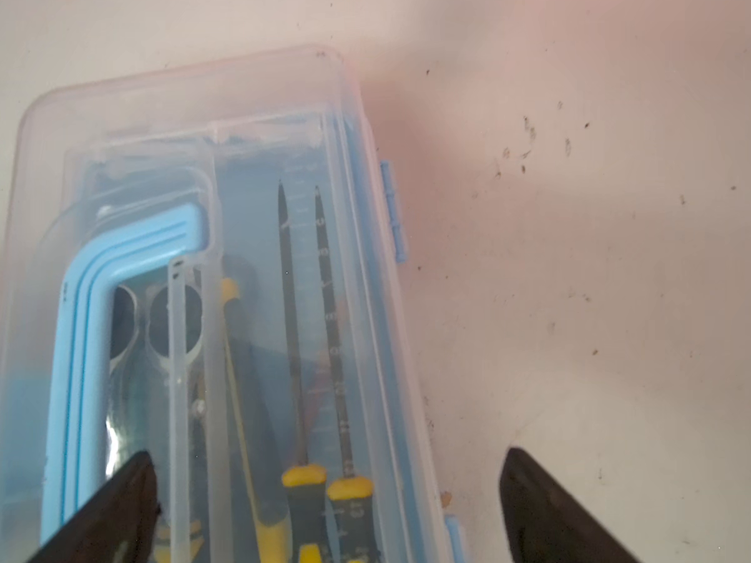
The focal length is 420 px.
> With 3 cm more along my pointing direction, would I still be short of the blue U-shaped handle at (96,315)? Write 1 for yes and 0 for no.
1
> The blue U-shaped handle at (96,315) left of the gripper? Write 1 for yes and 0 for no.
1
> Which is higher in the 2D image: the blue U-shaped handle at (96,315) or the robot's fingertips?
the blue U-shaped handle at (96,315)
